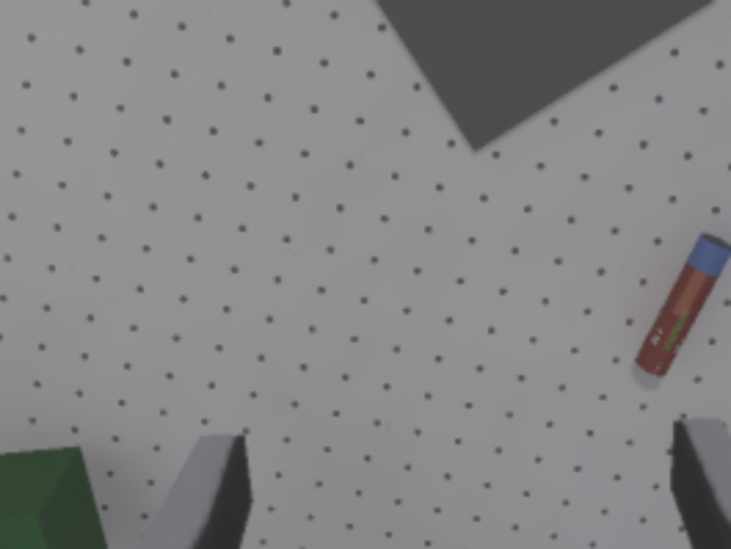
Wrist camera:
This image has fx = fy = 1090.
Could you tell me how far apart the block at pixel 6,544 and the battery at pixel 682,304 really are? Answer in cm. 20.9cm.
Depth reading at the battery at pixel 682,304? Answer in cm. 31.5cm.
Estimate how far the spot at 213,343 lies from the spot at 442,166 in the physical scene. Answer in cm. 9.0cm.
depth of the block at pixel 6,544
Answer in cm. 32.2cm.
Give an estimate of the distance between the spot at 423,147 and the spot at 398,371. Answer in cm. 7.1cm.
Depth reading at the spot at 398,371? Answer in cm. 33.9cm.
